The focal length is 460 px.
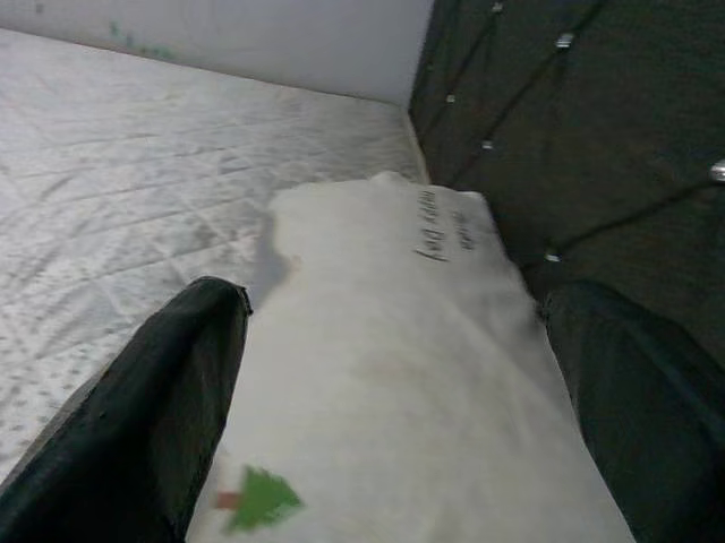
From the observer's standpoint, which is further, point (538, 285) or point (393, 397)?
point (538, 285)

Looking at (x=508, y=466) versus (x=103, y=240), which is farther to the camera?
(x=103, y=240)

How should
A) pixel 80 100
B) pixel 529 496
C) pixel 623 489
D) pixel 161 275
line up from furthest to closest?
pixel 80 100
pixel 161 275
pixel 529 496
pixel 623 489

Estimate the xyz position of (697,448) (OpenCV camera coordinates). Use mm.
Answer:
(45, 24, 62)

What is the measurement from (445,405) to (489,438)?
3.5 centimetres

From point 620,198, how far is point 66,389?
54.9 centimetres

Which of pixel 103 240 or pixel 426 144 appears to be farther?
pixel 426 144

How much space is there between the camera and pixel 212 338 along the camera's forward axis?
0.080m

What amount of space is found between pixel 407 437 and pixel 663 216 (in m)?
0.251

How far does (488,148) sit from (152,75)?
939mm

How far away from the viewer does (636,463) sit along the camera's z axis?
0.243ft

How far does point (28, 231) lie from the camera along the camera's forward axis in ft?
2.064

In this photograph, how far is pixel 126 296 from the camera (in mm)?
570

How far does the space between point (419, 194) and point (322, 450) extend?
13.95 inches

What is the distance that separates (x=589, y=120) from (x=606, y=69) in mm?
47

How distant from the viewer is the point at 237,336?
95mm

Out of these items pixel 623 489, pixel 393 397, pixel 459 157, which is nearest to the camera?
pixel 623 489

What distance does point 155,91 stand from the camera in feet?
3.633

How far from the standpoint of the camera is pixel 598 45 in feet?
1.506

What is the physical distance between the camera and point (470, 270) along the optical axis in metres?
0.449

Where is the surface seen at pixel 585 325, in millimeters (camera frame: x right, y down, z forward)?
(42, 11, 88)

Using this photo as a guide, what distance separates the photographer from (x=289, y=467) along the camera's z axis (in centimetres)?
30.2

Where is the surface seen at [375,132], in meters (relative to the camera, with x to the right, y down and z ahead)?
(0.029, -0.335, 1.157)
